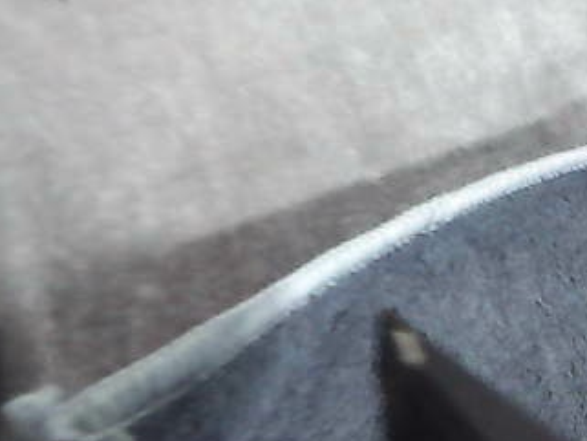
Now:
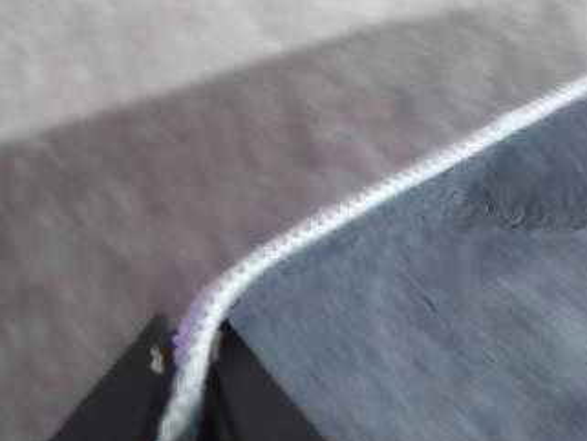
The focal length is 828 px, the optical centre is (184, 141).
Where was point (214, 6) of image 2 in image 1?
[315, 135]
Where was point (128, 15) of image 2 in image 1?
[234, 147]
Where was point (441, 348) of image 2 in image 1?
out of view
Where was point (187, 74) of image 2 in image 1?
[292, 207]
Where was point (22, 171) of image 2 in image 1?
[136, 318]
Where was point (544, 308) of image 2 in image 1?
out of view
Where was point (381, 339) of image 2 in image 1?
out of view
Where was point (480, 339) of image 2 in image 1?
out of view
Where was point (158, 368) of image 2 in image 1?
on the gripper
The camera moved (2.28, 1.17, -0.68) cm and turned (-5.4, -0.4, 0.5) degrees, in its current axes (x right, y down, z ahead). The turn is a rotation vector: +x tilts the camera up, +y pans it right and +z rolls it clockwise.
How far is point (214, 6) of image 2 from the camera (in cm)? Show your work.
In image 1: (315, 135)
Lens distortion: small
With the camera's turn undone = (315, 135) rotated by (5.4, 0.4, -0.5) degrees = (321, 55)
Disparity in x = 321 - 214 = 107 px
Pixels from centre = 321 - 184 = 137 px
Depth = (focal length * move right - pixels from centre * move ahead) / disparity = (828 * 2.28 - 137 * (-0.68)) / 107 = (1887.84 - (-93.16)) / 107 = 1981 / 107 = 18.5 cm
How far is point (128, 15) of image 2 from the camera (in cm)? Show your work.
In image 1: (234, 147)
Lens distortion: small
With the camera's turn undone = (234, 147) rotated by (5.4, 0.4, -0.5) degrees = (240, 68)
Disparity in x = 240 - 128 = 112 px
Pixels from centre = 240 - 184 = 56 px
Depth = (focal length * move right - pixels from centre * move ahead) / disparity = (828 * 2.28 - 56 * (-0.68)) / 112 = (1887.84 - (-38.08)) / 112 = 1925.92 / 112 = 17.2 cm
